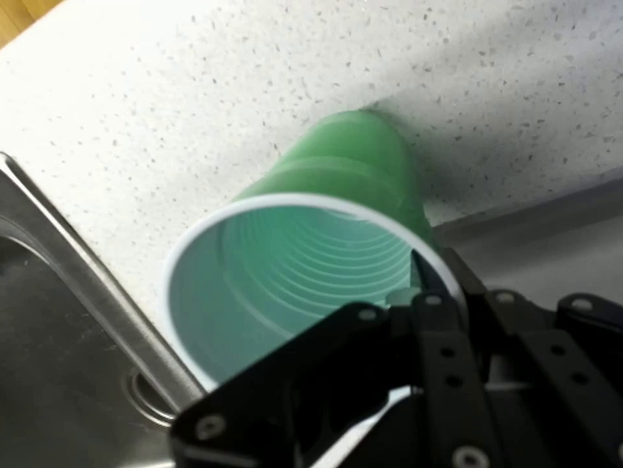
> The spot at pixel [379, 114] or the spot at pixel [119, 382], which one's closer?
the spot at pixel [379, 114]
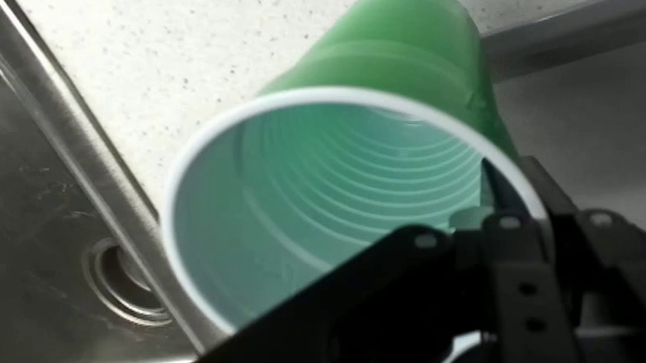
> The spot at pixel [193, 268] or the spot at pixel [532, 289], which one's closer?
the spot at pixel [532, 289]
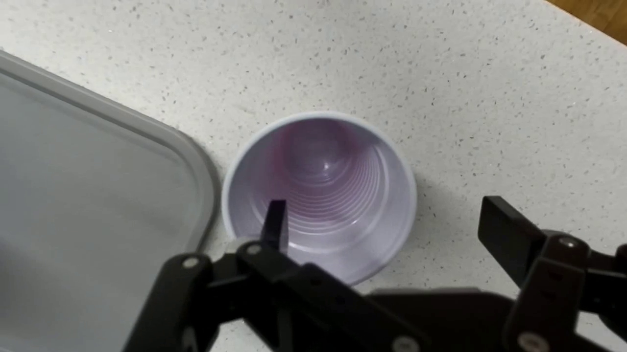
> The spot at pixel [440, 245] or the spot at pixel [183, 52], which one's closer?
the spot at pixel [183, 52]
